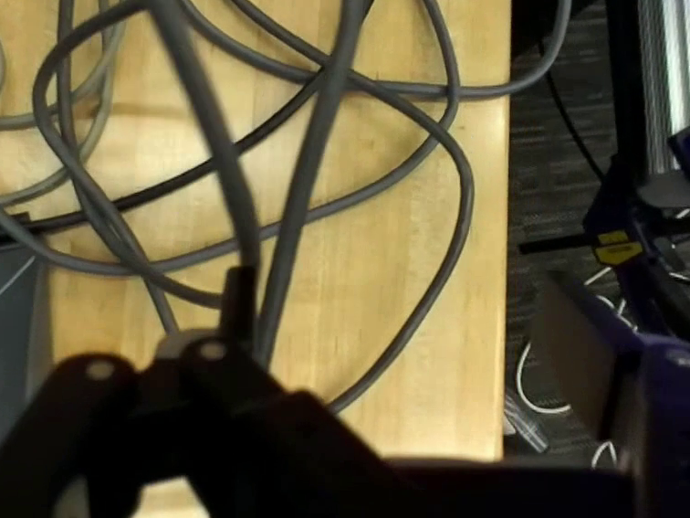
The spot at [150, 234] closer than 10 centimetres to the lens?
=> No
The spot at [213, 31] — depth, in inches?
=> Approximately 12.1 inches
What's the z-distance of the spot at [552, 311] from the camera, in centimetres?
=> Approximately 16.2 centimetres
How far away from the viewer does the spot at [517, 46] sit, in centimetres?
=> Approximately 94.2 centimetres
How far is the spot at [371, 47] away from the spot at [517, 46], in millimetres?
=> Approximately 676 millimetres
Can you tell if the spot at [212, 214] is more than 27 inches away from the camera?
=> No
